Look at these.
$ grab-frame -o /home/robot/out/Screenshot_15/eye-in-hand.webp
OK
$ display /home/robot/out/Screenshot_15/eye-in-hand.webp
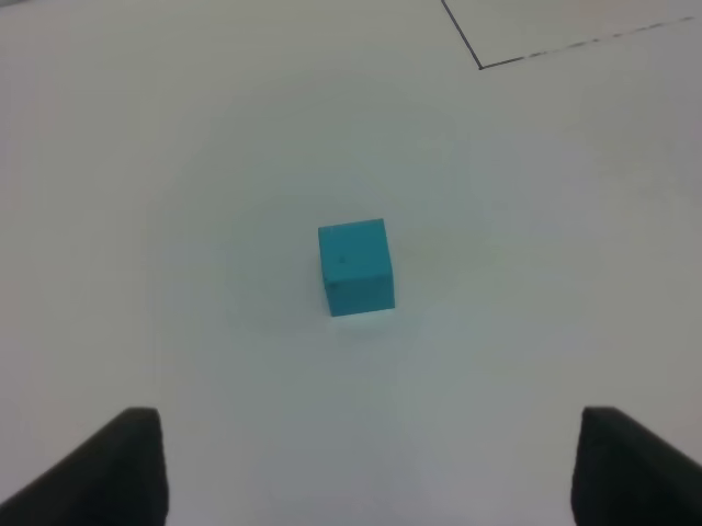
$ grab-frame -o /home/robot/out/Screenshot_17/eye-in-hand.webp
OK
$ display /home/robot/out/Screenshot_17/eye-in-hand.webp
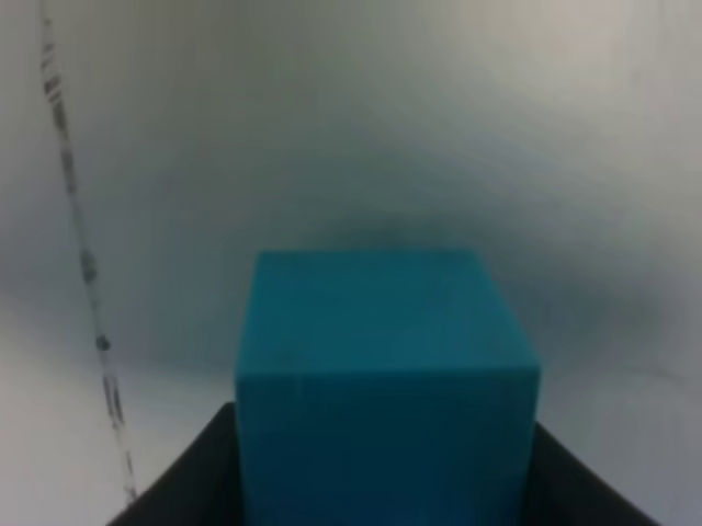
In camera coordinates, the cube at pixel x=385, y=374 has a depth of 0.089 m.
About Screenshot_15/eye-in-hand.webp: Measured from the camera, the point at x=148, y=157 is 0.478 m away.
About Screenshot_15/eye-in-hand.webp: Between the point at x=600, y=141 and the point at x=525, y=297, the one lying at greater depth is the point at x=600, y=141.
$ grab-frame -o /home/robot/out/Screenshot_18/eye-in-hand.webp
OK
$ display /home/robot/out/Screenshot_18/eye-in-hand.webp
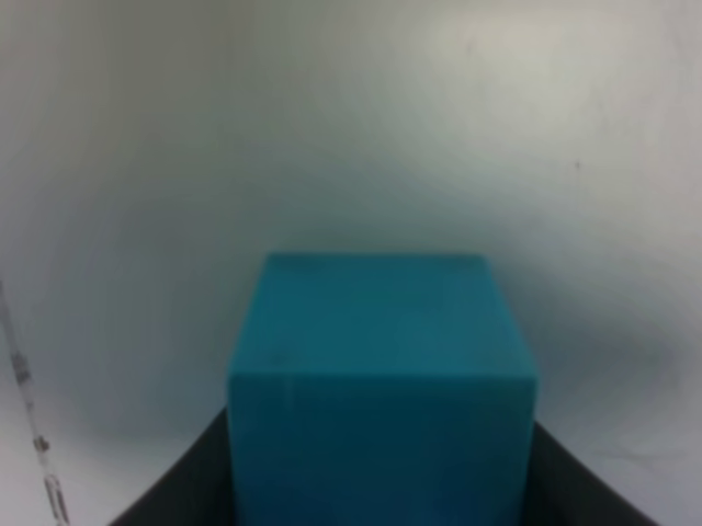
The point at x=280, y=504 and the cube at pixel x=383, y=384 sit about 0.024 m from each other.
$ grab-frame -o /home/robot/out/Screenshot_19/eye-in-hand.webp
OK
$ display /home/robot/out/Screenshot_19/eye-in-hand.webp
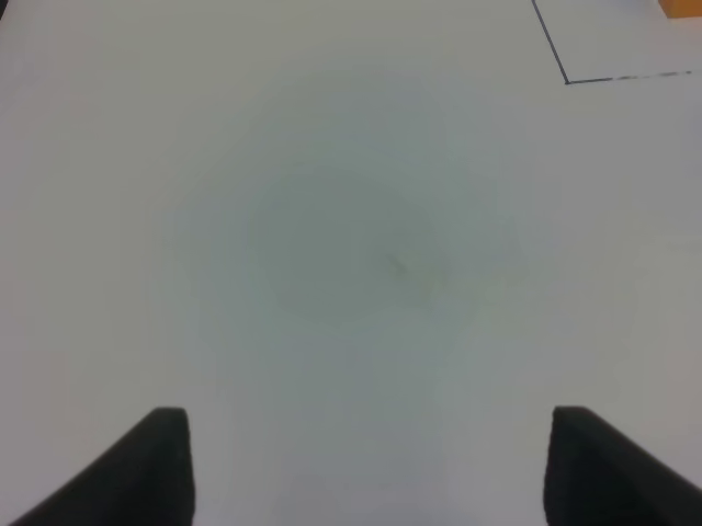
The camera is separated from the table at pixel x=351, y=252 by 0.413 m.
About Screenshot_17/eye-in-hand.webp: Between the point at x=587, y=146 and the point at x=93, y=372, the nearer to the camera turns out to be the point at x=587, y=146.
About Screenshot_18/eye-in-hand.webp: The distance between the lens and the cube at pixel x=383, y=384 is 0.091 m.
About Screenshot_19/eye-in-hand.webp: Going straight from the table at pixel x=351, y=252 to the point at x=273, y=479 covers 0.144 m.
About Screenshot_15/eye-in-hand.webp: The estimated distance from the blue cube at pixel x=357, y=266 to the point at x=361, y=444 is 0.094 m.
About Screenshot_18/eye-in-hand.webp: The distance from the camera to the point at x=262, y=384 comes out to 0.090 m.
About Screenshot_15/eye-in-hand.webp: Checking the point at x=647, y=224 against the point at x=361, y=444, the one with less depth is the point at x=361, y=444.
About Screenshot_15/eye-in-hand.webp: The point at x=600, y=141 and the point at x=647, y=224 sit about 0.072 m from each other.
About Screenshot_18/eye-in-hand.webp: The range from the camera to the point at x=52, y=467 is 0.136 m.
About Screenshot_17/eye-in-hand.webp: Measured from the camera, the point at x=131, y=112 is 0.121 m away.
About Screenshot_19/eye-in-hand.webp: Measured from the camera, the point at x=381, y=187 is 0.443 m away.
